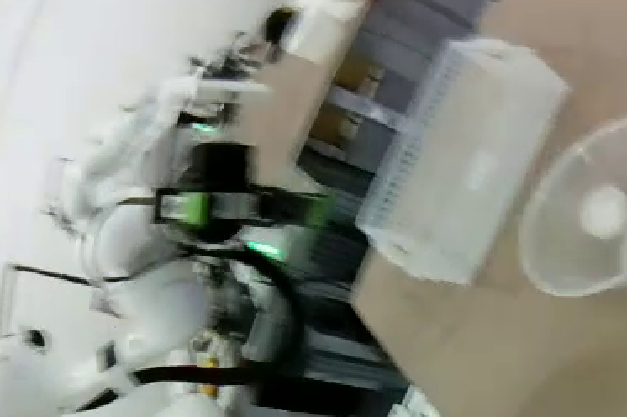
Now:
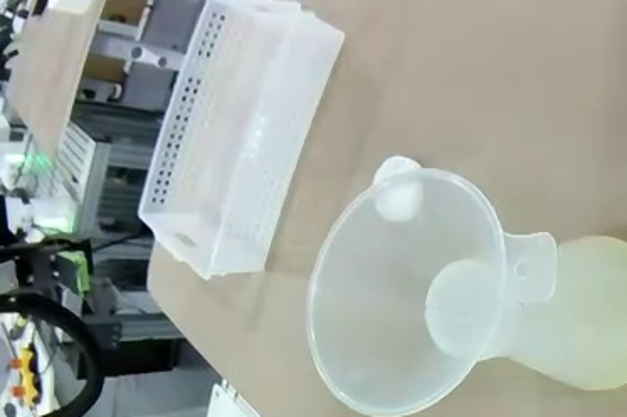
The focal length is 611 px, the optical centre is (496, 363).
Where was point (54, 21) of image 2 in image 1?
[291, 64]
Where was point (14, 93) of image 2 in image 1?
[244, 128]
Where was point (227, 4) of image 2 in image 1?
[463, 51]
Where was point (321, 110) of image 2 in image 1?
[542, 148]
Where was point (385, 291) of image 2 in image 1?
[589, 224]
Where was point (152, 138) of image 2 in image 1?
[370, 195]
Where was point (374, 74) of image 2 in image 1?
[591, 119]
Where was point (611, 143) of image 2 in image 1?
out of view
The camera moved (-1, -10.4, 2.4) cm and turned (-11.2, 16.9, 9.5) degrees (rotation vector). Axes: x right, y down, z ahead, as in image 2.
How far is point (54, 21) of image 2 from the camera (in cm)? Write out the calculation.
Match in image 1: (291, 64)
Lens distortion: too large to triangulate
Depth by eye ≈ 126.1 cm
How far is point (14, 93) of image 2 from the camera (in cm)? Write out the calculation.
Match in image 1: (244, 128)
Lens distortion: too large to triangulate
Depth by eye ≈ 153.0 cm
